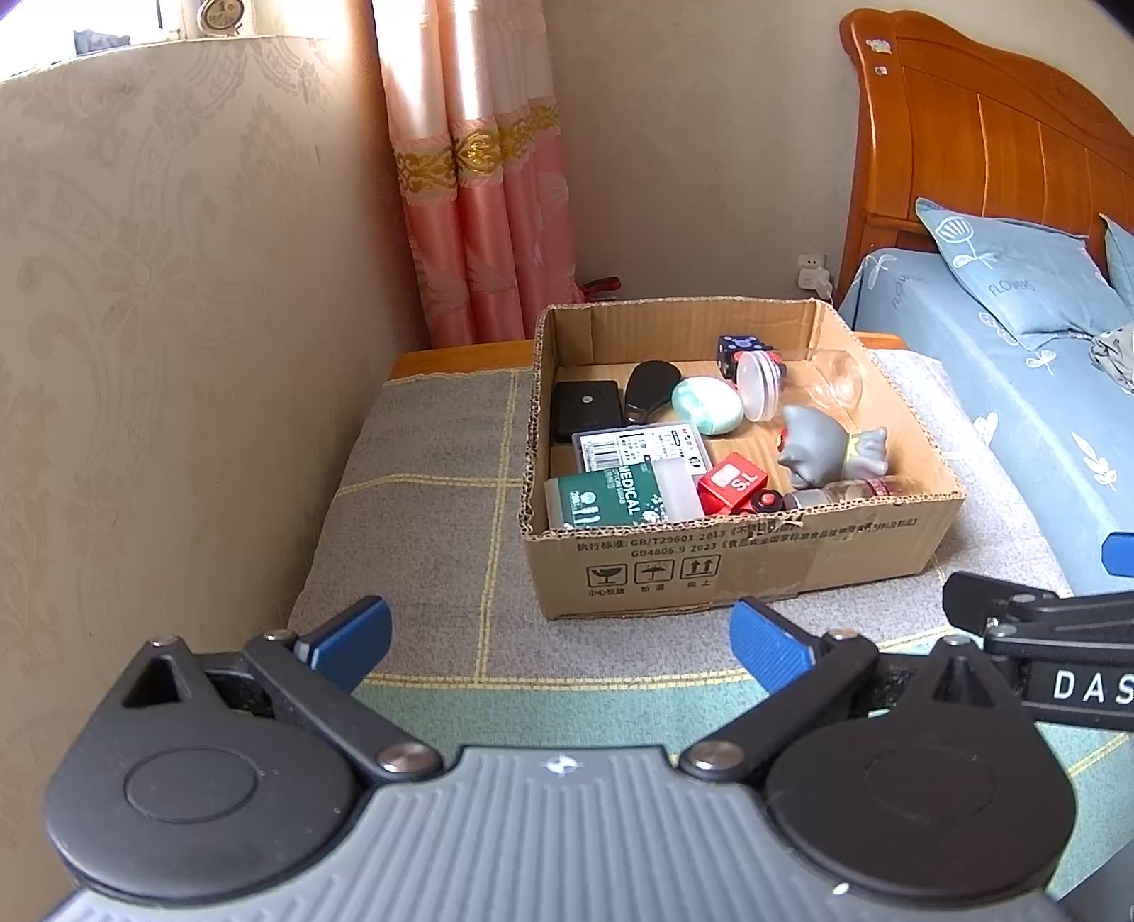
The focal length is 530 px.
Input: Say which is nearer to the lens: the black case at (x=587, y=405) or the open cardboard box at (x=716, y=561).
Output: the open cardboard box
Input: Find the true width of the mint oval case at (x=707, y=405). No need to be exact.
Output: 0.05 metres
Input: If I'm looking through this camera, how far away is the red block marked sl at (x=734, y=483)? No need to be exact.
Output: 0.30 metres
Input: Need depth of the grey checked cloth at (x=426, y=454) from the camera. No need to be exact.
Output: 0.40 metres
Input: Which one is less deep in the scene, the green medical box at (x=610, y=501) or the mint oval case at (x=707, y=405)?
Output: the green medical box
